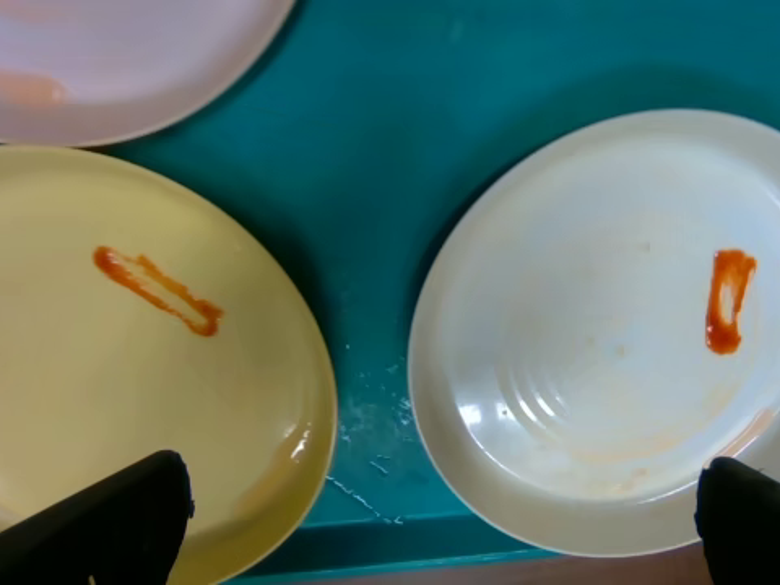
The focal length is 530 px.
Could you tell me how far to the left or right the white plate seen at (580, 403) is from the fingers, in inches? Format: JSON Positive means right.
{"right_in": 2.3}
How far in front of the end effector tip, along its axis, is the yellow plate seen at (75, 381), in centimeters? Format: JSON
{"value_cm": 10.1}
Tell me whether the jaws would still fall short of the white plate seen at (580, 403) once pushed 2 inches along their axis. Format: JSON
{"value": true}
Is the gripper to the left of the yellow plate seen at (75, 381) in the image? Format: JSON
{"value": false}
